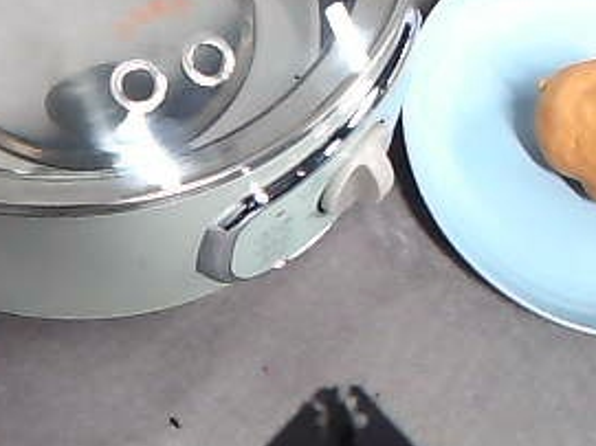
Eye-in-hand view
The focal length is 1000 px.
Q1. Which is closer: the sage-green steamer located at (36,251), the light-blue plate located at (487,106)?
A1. sage-green steamer

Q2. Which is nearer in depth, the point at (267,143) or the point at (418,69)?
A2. point at (267,143)

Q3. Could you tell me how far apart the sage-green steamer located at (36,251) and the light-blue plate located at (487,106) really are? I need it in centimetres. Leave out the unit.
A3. 23.4

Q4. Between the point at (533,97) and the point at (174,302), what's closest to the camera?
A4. point at (174,302)

